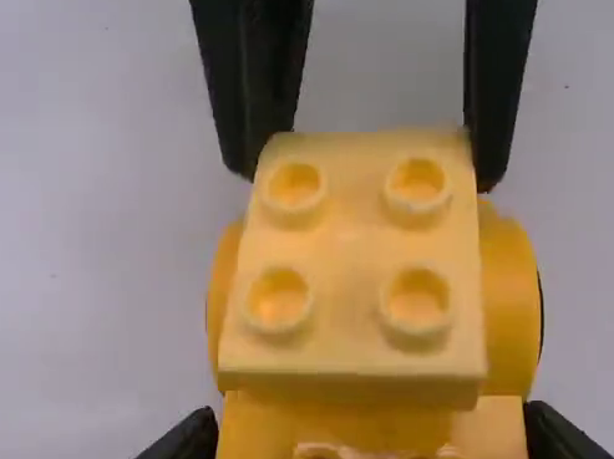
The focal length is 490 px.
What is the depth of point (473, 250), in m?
0.069
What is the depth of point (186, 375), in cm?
11.0
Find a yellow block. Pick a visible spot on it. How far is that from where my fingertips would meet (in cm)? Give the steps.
Where the fingertips would meet: at (370, 432), depth ≈ 9.5 cm
Yellow block: at (355, 300), depth ≈ 6.8 cm
Ahead = object depth - fingertip depth = 6.8 - 9.5 = -2.7 cm
Right of the fingertips ≈ -0.2 cm
Down from the fingertips ≈ -2.8 cm
Distance = √(ahead² + right² + down²) = √((-2.7)² + (-0.2)² + (-2.8)²) = 3.9 cm
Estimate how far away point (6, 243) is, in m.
0.129
